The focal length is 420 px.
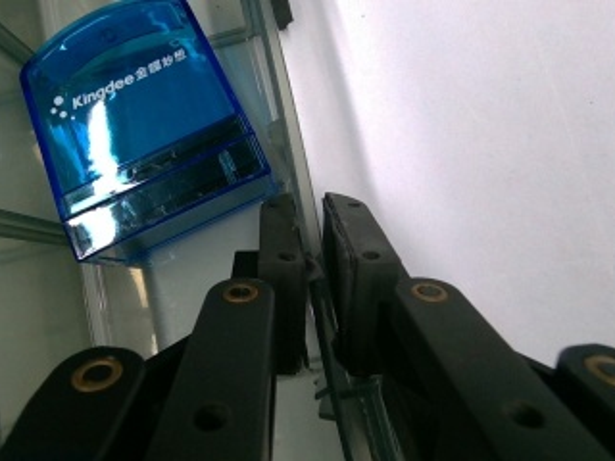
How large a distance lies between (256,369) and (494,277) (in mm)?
79

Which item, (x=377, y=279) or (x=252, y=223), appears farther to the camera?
(x=252, y=223)

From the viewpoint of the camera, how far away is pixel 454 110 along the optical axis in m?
0.118

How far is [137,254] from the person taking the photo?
10.9cm

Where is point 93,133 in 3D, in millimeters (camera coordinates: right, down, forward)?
(-51, -23, 97)

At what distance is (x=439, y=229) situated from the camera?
0.114m

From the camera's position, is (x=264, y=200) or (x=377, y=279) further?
(x=264, y=200)

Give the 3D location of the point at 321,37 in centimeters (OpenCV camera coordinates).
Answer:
(0.4, -5.7, 12.2)

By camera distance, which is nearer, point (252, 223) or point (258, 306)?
point (258, 306)

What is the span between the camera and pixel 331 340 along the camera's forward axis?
8.5 centimetres

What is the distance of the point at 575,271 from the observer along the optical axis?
0.365 ft

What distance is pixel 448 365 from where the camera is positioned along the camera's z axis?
5.7 cm

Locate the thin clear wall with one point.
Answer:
(283,123)

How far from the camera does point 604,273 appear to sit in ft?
0.363

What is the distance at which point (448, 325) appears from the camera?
0.065m

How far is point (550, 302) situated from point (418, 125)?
5.8 centimetres

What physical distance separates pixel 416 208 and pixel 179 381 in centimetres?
8.1

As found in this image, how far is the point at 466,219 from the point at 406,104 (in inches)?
1.41
